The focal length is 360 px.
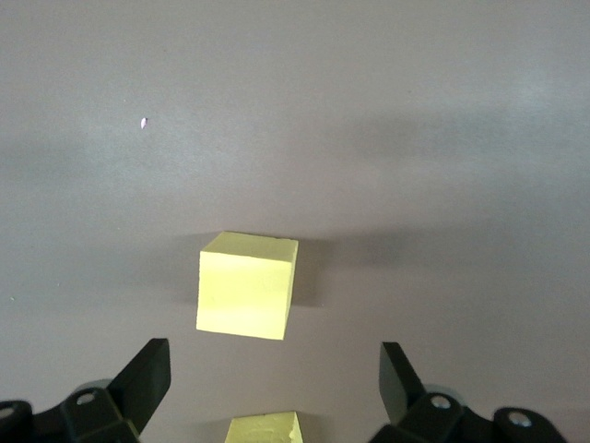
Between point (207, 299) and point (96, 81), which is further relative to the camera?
point (96, 81)

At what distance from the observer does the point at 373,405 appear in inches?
13.05

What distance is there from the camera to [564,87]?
26.5 centimetres

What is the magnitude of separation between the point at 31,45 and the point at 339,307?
32.4 centimetres

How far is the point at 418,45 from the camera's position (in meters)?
0.263

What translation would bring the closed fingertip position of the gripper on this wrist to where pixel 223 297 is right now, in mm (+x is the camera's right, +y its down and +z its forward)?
(-42, -12, 87)

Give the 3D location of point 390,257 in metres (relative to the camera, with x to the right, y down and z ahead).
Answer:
(0.078, 0.026, 0.300)

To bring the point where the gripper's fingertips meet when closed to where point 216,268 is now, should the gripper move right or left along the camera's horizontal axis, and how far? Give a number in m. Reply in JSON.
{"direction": "left", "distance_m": 0.046}

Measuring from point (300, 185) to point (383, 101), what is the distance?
0.297 ft

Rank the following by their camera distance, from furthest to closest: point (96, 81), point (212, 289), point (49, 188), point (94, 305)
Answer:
point (94, 305)
point (49, 188)
point (96, 81)
point (212, 289)

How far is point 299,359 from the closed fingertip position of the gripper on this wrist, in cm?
17.2

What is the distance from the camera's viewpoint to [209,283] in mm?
250

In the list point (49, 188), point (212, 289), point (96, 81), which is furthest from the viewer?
point (49, 188)

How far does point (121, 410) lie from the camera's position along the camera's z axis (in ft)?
0.366

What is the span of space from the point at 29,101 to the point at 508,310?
17.05 inches

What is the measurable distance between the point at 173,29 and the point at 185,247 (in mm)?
171

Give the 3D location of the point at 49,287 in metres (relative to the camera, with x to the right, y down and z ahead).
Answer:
(-0.225, 0.056, 0.320)

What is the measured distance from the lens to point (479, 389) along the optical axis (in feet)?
1.059

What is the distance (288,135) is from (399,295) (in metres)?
0.164

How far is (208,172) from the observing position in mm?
291

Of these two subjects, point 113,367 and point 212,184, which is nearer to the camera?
point 212,184

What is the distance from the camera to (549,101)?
0.267 meters

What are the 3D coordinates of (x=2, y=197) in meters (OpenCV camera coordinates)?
(-0.253, -0.024, 0.303)

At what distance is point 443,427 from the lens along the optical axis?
93 mm

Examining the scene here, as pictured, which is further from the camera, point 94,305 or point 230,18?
point 94,305

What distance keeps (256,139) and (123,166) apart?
0.372ft

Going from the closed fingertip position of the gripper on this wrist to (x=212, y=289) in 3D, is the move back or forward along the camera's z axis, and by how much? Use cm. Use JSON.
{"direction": "forward", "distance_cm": 8.6}
